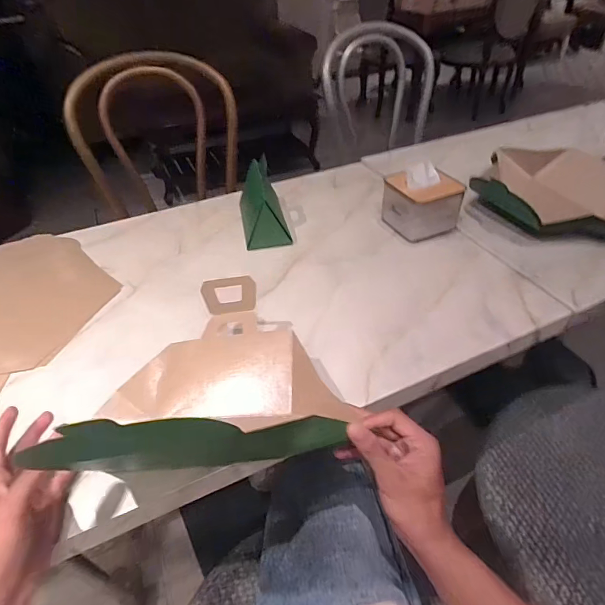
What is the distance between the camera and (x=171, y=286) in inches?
25.90

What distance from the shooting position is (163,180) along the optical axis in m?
2.264

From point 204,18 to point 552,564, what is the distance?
2812 millimetres

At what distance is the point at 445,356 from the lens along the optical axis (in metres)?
0.536

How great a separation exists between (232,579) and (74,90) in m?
1.044

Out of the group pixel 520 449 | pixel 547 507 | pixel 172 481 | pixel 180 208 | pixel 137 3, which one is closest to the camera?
pixel 172 481

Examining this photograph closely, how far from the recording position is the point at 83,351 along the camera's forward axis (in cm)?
57.3

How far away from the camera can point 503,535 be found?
0.595m

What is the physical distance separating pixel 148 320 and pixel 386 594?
471mm

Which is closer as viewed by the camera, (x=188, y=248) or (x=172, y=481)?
(x=172, y=481)

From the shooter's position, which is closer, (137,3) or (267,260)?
(267,260)

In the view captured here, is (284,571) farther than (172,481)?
Yes

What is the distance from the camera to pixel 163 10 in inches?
90.66

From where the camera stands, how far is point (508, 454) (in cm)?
66.6

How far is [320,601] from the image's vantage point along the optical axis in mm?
457

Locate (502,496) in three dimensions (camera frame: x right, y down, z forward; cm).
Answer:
(30.7, 29.9, 62.5)

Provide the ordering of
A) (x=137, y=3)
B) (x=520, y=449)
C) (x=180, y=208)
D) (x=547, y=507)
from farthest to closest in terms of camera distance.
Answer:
(x=137, y=3), (x=180, y=208), (x=520, y=449), (x=547, y=507)

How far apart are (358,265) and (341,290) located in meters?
0.072

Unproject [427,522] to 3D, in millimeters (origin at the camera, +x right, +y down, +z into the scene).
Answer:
(110, 194, 358)

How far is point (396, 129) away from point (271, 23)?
1450 millimetres

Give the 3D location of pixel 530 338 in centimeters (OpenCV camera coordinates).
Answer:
(31.4, 4.9, 55.8)

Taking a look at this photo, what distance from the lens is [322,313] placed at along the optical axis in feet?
1.989

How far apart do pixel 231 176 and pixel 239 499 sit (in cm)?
87.9
